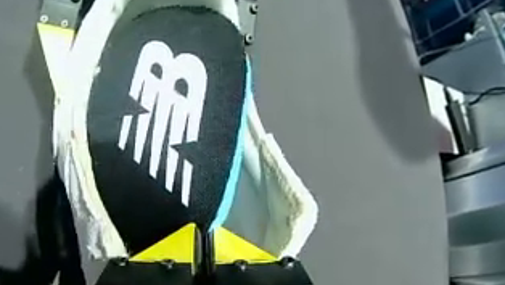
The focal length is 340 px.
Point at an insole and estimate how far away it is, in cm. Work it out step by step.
Pixel: (172, 79)
Edge pixels: (87, 124), (241, 138)
Span in pixels = √((241 − 87)² + (138 − 124)²) = 155 px
True span ≈ 5.6 cm
Depth = focal length × true span / span in pixels = 340 × 5.6 / 155 = 12.3 cm
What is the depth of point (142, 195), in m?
0.114
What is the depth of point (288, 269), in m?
0.083
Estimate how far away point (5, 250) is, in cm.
14.9
